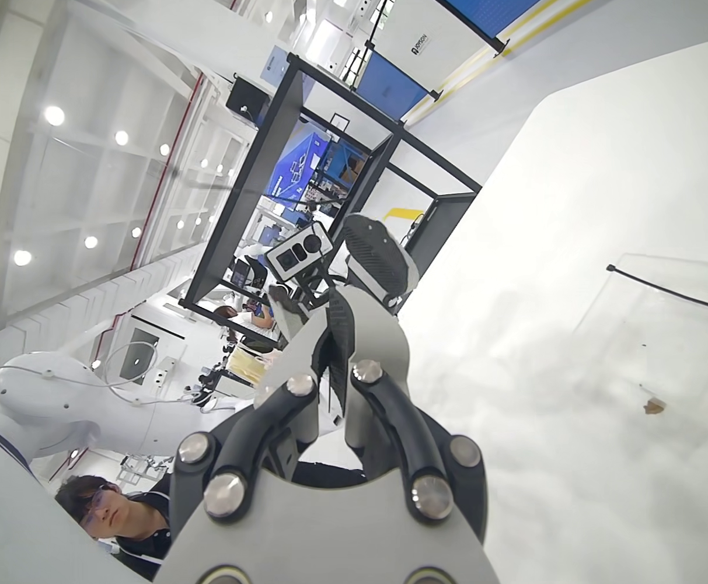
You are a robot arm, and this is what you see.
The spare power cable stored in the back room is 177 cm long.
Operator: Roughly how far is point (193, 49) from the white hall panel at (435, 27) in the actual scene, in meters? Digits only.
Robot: 2.53
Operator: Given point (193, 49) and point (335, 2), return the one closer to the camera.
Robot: point (193, 49)
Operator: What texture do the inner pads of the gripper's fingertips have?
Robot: Fine ridges.
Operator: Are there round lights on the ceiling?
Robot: Yes, several are lit.
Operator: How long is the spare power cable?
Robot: 177 cm
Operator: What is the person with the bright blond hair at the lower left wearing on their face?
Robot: Glasses, but the hair is dark, not blond.
